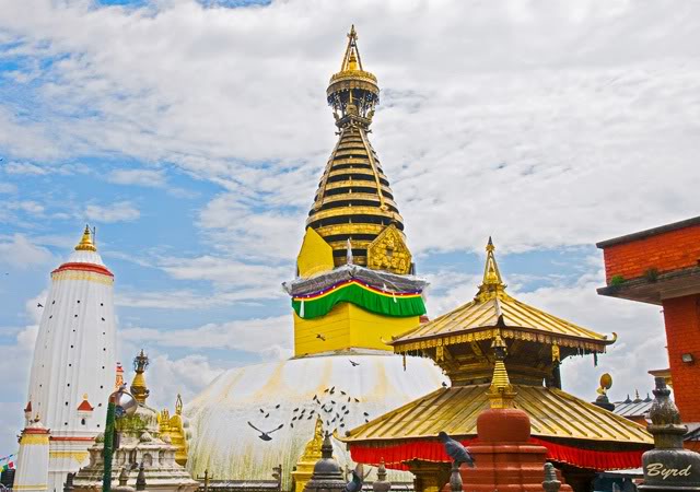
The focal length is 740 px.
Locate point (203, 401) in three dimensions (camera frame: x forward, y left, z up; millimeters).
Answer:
(30219, 5963, -6365)

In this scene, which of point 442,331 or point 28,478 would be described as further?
point 28,478

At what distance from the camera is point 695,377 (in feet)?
43.4

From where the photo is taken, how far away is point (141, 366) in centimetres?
2195

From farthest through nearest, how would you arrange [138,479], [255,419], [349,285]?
[349,285], [255,419], [138,479]

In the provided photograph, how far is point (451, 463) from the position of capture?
1051 cm

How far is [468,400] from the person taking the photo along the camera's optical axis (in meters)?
11.2

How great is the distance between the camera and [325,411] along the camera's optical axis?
2662 centimetres

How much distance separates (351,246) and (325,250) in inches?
52.3

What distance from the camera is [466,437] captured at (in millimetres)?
9984

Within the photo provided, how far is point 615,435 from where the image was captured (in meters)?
10.4

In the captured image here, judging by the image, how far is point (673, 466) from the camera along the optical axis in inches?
224

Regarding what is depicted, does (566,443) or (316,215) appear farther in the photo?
(316,215)

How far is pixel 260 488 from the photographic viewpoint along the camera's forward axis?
2508cm

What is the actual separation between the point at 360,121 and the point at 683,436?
33876 millimetres

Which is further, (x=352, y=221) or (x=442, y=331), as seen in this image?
(x=352, y=221)

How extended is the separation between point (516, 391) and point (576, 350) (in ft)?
4.98

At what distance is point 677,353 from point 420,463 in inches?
217

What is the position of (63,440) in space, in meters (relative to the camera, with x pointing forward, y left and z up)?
(33.09, 12.79, -8.68)

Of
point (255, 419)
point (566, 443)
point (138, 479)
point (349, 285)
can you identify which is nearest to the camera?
point (566, 443)

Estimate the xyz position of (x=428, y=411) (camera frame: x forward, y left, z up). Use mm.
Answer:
(11445, -1210, -2563)

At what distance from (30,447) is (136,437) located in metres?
12.8

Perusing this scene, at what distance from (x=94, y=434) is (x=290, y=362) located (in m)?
10.1
